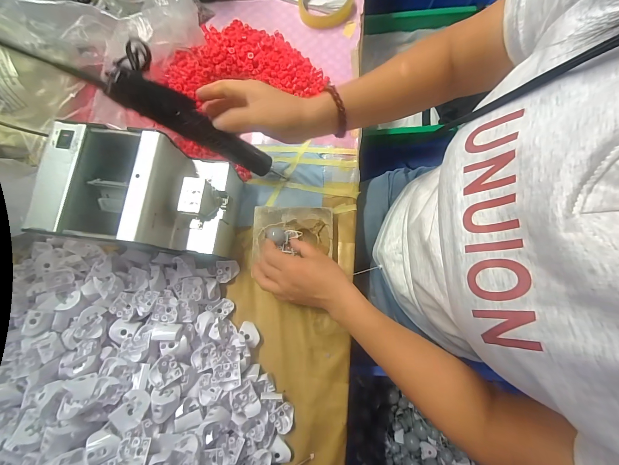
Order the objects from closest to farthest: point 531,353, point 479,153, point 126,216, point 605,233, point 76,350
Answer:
point 605,233 → point 531,353 → point 479,153 → point 126,216 → point 76,350

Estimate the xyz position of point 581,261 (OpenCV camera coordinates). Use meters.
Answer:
(0.138, 0.015, 0.137)

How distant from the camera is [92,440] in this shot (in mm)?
306

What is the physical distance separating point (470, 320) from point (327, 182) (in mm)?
284

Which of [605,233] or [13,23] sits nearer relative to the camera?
[605,233]

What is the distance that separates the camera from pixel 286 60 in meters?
0.454

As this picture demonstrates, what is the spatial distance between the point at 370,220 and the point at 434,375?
0.249 m

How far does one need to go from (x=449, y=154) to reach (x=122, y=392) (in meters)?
0.435

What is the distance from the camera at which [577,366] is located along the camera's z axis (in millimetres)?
143

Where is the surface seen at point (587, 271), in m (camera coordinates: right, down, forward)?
(0.139, 0.019, 0.136)

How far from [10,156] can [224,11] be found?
42.8 centimetres

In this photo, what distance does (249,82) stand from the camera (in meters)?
0.297

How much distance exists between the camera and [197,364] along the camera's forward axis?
354mm

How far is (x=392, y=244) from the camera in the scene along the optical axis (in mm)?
397

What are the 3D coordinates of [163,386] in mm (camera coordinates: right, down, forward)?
(-173, 183, 321)

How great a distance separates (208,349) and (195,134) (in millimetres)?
277

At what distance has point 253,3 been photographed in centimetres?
50.9

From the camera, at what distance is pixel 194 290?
382 millimetres

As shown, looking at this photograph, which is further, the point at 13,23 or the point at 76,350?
the point at 13,23

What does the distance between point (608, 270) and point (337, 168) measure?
33.9 cm

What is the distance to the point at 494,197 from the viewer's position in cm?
19.0

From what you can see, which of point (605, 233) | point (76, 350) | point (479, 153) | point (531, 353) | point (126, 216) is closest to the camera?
point (605, 233)

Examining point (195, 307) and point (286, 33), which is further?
point (286, 33)
